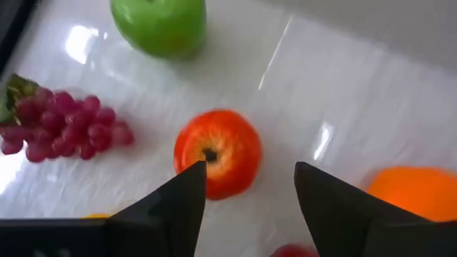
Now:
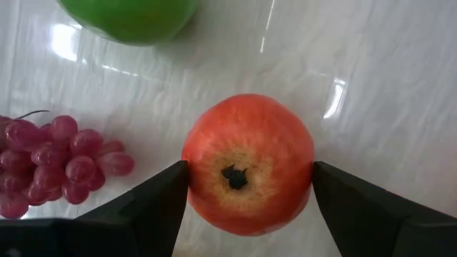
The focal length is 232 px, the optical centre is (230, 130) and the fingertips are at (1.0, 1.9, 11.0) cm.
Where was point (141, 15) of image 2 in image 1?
[164, 39]
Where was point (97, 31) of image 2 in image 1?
[133, 43]
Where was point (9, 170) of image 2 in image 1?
[45, 125]
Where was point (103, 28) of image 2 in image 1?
[138, 43]
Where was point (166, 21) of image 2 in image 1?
[180, 46]
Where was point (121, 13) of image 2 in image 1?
[152, 36]
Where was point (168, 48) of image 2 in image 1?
[177, 64]
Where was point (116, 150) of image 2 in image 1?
[123, 127]
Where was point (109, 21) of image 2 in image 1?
[143, 39]
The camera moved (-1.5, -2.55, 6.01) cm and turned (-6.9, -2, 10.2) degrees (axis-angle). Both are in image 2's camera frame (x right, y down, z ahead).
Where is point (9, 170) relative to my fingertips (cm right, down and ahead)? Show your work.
Same point in image 1: (45, 125)
Lens distortion: small
With the camera's turn undone = (45, 125) rotated by (6.9, 2, -10.2) degrees = (57, 129)
Parallax in x = 57 − 9 = 48 px
Pixels from centre = 57 − 230 = -173 px
Depth = (focal length × move right − pixels from centre × move ahead) / parallax = (232 × (-1.5) − (-173) × 6.01) / 48 = (-348 − (-1039.73)) / 48 = 691.73 / 48 = 14.4 cm
Right of the camera ≈ -13.9 cm
Down from the camera ≈ 2.5 cm
Offset = (right, down, depth) − fingertips = (-13.9, 2.5, 14.4) − (1.0, 1.9, 11.0) = (-14.9, 0.6, 3.4) cm
Would closing now pinch that exact spot? no
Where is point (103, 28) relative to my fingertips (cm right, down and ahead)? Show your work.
Same point in image 1: (138, 43)
Lens distortion: small
With the camera's turn undone = (138, 43) rotated by (6.9, 2, -10.2) degrees = (126, 29)
Parallax in x = 126 − 103 = 23 px
Pixels from centre = 126 − 230 = -104 px
Depth = (focal length × move right − pixels from centre × move ahead) / parallax = (232 × (-1.5) − (-104) × 6.01) / 23 = (-348 − (-625.04)) / 23 = 277.04 / 23 = 12.0 cm
Right of the camera = (x − centre x) × depth / focal length = (103 − 230) × 12.0 / 232 = -6.6 cm
Down from the camera = (y − centre y) × depth / focal length = (28 − 130) × 12.0 / 232 = -5.3 cm
Offset = (right, down, depth) − fingertips = (-6.6, -5.3, 12.0) − (1.0, 1.9, 11.0) = (-7.6, -7.2, 1.0) cm
Would closing now pinch that exact spot? no
